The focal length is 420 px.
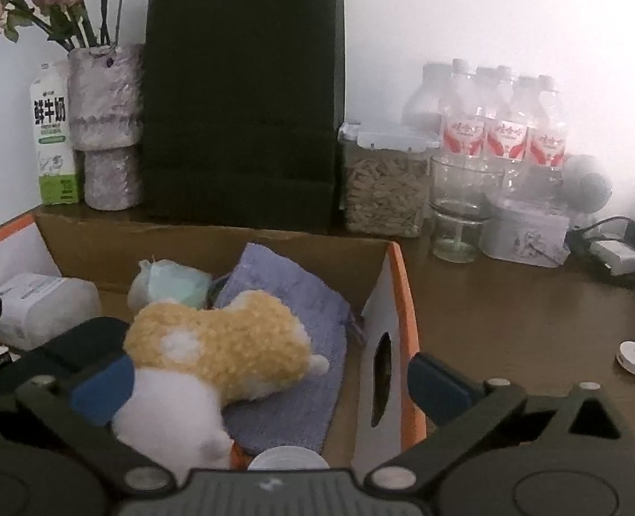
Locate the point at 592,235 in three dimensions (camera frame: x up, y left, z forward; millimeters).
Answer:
(32, -401, 514)

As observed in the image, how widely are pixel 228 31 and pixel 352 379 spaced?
0.41m

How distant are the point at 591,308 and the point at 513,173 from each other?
0.21 metres

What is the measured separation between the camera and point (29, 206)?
718 millimetres

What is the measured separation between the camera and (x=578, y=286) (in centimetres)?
42.1

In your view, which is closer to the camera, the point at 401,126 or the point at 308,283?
the point at 308,283

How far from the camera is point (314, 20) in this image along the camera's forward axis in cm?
41.4

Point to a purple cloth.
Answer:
(288,293)

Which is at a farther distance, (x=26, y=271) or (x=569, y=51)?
(x=569, y=51)

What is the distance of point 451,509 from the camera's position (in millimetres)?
48

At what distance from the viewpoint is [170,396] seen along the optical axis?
178mm

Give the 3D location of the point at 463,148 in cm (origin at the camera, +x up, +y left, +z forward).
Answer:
(13.6, -18.7, 49.6)

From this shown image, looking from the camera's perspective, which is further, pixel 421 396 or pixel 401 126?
pixel 401 126

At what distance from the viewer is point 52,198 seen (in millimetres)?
581

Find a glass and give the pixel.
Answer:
[458,209]

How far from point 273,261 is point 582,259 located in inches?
17.11

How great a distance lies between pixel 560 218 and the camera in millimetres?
444

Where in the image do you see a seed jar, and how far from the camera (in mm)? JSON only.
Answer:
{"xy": [384, 187], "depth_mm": 490}

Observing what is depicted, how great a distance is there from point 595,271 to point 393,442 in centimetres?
44.9

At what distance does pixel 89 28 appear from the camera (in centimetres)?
44.1
